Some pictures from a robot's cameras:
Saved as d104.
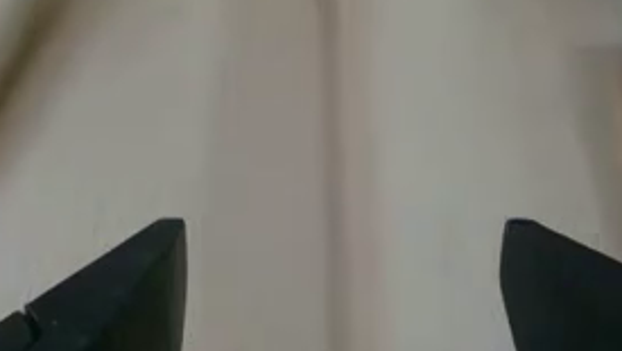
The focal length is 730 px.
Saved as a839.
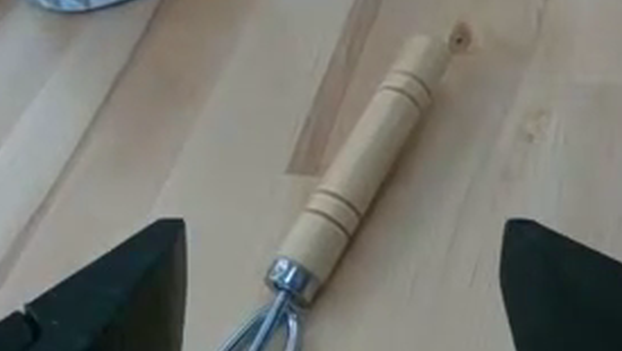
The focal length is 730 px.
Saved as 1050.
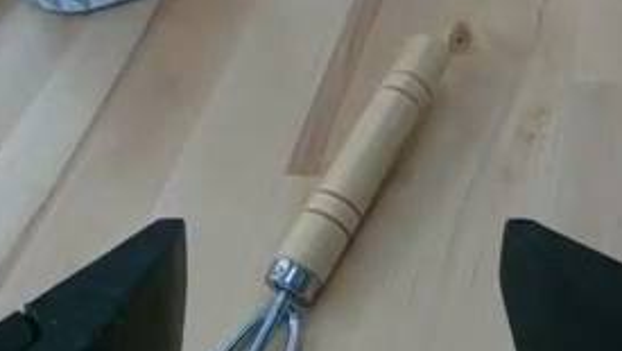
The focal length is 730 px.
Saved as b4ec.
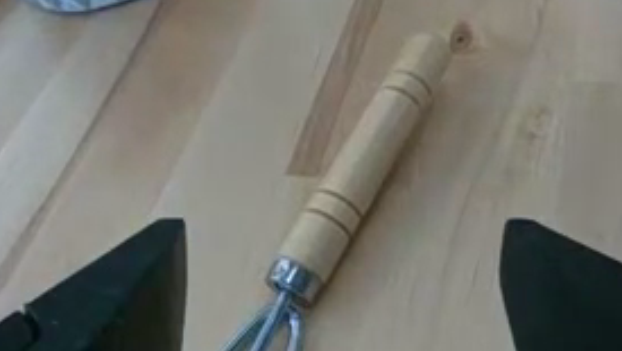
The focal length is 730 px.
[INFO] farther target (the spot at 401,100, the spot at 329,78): The spot at 329,78.
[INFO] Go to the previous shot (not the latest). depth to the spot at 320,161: 25.1 cm.
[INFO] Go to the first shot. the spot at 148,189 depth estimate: 17.3 cm.
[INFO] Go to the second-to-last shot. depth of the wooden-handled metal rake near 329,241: 21.5 cm.
